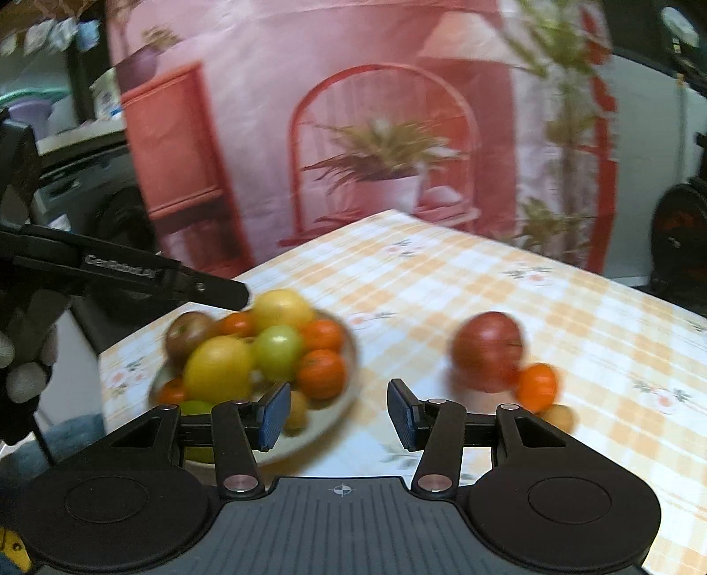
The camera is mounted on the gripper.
Input: i need the depth for point (315, 57)
Output: It's about 49.8 centimeters away.
Input: Can you measure point (315, 57) to point (106, 338)?
Output: About 93.7 centimeters, straight-line.
Input: the camera and point (106, 338) more than 40 centimeters apart? Return a boolean.
Output: true
Input: Point (539, 268) to point (459, 523), how far?
Output: ~42.1 centimeters
Input: Say whether point (394, 265) sits closer to the lens than point (459, 523) does. Return a boolean.
Output: false
